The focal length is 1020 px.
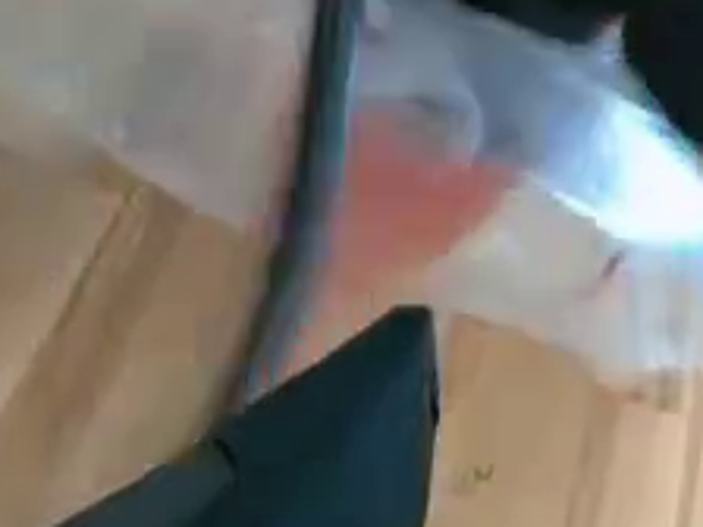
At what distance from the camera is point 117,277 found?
1.121ft

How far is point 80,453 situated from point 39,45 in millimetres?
142

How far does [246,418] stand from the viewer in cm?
8.1

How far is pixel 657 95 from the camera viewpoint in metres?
0.183

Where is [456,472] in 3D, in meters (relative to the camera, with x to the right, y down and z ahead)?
(0.036, 0.070, 0.347)

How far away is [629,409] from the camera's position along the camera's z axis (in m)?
0.377

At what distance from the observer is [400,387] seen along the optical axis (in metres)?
0.087

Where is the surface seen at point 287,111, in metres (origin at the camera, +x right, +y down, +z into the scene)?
(-0.023, -0.057, 0.389)

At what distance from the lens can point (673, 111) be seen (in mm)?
179

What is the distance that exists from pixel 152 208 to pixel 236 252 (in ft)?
0.101

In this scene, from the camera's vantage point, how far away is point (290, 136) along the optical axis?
0.385 meters

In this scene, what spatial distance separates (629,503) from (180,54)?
230mm

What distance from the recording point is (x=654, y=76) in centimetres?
18.3

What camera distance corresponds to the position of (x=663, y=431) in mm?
377

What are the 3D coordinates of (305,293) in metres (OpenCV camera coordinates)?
(-0.014, 0.010, 0.356)

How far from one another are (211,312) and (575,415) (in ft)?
0.439
